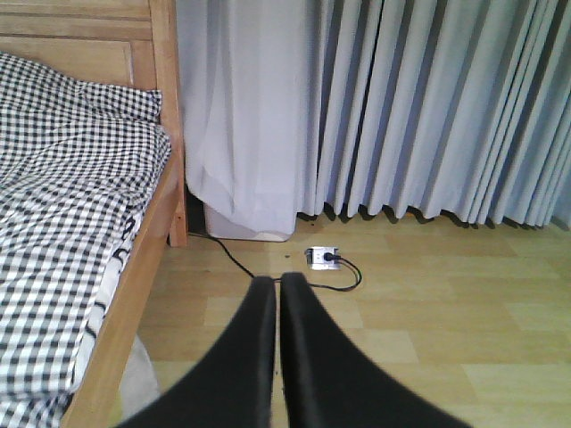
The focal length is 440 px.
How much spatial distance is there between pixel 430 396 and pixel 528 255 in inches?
34.53

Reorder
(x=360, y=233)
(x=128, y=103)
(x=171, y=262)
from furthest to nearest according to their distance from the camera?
(x=360, y=233)
(x=171, y=262)
(x=128, y=103)

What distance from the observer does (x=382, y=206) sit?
1872mm

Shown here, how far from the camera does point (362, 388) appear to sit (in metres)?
0.068

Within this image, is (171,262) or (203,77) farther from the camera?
(171,262)

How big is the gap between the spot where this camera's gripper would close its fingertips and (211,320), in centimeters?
130.8

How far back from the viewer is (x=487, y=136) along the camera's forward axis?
5.559 ft

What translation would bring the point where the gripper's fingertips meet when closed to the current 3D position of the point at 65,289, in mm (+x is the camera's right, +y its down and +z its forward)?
(-314, 110, 542)

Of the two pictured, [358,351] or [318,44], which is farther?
[318,44]

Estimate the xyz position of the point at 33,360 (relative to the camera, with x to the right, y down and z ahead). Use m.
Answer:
(-0.313, 0.213, 0.574)

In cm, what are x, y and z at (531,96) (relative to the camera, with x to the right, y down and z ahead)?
(93.7, -36.5, 163.8)

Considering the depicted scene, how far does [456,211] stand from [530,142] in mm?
393

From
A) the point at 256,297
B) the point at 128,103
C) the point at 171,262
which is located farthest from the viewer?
the point at 171,262

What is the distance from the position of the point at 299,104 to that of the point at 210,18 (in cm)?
39.7

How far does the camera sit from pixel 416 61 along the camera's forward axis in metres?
1.573

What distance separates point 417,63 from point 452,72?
5.62 inches

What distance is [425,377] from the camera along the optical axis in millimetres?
1228

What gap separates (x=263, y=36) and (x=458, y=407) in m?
1.202

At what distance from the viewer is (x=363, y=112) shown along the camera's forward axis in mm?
1658

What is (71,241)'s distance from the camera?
73.3cm

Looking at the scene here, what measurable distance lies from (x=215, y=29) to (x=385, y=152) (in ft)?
2.582

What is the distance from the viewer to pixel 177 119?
1.419 meters

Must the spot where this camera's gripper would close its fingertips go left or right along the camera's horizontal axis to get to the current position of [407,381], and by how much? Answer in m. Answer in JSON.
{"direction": "right", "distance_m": 0.356}

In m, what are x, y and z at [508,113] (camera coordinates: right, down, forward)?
(0.855, -0.303, 1.644)

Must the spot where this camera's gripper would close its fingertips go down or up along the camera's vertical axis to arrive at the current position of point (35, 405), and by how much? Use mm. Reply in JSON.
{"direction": "down", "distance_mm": 245}

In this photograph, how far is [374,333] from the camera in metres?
1.357

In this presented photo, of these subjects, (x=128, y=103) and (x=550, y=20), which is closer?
(x=128, y=103)
